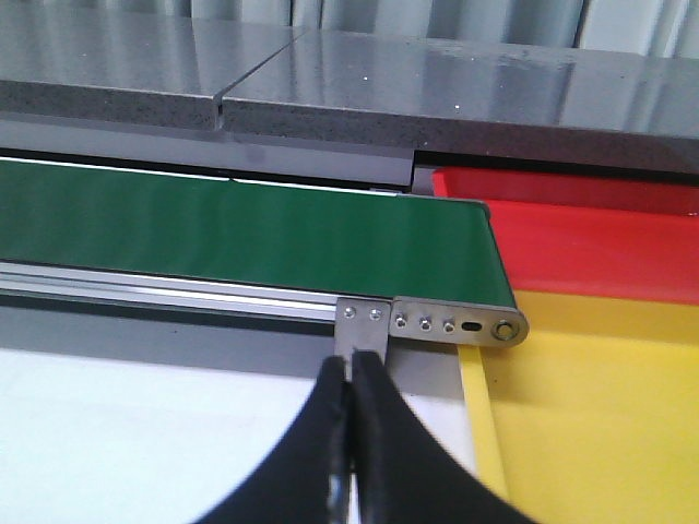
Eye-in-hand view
which one closer to camera, the spot at <478, 290> or the spot at <528, 49>?
the spot at <478, 290>

which one closer to camera, the yellow tray @ <591, 425> or the spot at <629, 178>?
the yellow tray @ <591, 425>

which one closer to camera, the spot at <96, 332> or the spot at <146, 441>?
the spot at <146, 441>

which one closer to camera, the spot at <441, 405> or the spot at <350, 192>?
the spot at <441, 405>

how far is it the spot at <146, 441> to the yellow tray @ <591, 425>
(in centimetres)
around 26.3 cm

Estimate how far the spot at <478, 290> lies from the spot at <528, 49> in the physical scene. (in centimetres)
around 86.3 cm

need distance the spot at <350, 192> to the spot at <96, 332>
(in centimetres)
around 22.0 cm

